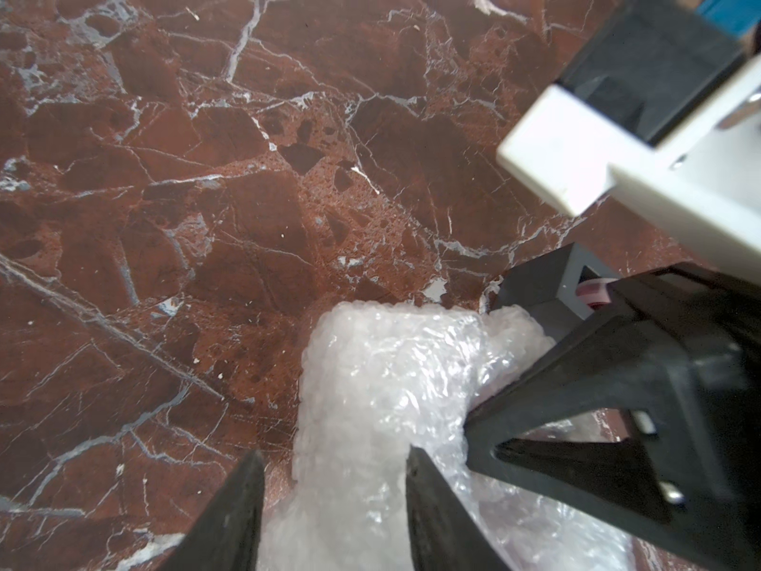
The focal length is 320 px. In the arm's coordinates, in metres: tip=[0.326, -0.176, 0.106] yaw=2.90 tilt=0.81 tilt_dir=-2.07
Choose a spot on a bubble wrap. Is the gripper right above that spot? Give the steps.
Bubble wrap: at (400, 365)
Where the gripper would land: (290, 430)
Gap right in the picture ≈ 0.025 m
Gap up in the picture ≈ 0.028 m
Picture right, in the arm's axes = (cos(yaw), sin(yaw)) = (cos(2.90), sin(2.90)) = (-0.971, 0.239)
Picture up, in the arm's axes = (-sin(yaw), cos(yaw)) = (-0.239, -0.971)
Move = gap right × picture right + gap up × picture up = 0.025 × (-0.971, 0.239) + 0.028 × (-0.239, -0.971) = (-0.031, -0.021) m
Target = tip + move = (0.326, -0.176) + (-0.031, -0.021) = (0.295, -0.197) m
Distance to move = √((-0.031)² + (-0.021)²) = 0.037 m
Lined up (within 0.02 m)? 0.037 ≥ 0.02, so no
